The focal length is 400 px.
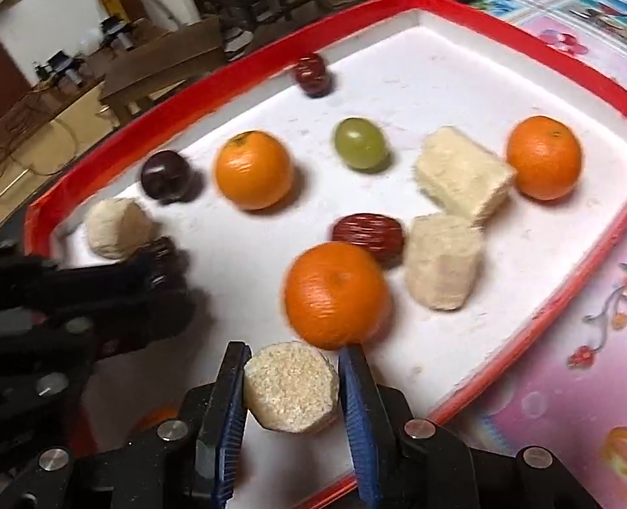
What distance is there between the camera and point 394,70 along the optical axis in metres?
0.229

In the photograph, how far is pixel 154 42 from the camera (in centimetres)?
103.6

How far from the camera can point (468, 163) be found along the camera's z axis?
0.143 m

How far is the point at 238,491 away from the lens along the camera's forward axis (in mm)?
122

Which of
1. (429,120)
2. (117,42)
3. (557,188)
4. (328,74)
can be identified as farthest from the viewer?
(117,42)

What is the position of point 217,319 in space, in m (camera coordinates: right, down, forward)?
(-0.039, 0.027, 0.160)

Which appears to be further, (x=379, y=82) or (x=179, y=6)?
(x=179, y=6)

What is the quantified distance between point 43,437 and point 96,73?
1.666 m

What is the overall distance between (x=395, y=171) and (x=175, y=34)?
1147mm

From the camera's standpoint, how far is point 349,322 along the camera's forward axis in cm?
12.0

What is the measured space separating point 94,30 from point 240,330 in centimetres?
189.7

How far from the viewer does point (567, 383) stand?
0.400 ft

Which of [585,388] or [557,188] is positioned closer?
[585,388]

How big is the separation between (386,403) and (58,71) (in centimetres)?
173.7

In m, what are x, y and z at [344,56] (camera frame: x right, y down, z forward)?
(0.022, -0.134, 0.247)

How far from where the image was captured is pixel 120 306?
122 millimetres

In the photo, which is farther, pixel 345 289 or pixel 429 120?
pixel 429 120

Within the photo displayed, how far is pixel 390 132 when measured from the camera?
7.81 inches

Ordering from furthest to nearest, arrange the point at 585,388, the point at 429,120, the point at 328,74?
the point at 328,74, the point at 429,120, the point at 585,388

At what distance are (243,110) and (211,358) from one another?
15.4 centimetres

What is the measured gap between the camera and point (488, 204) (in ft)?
0.459

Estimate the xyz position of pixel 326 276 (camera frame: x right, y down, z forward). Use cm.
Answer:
(0.4, 0.7, 12.5)

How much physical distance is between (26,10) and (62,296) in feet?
6.310
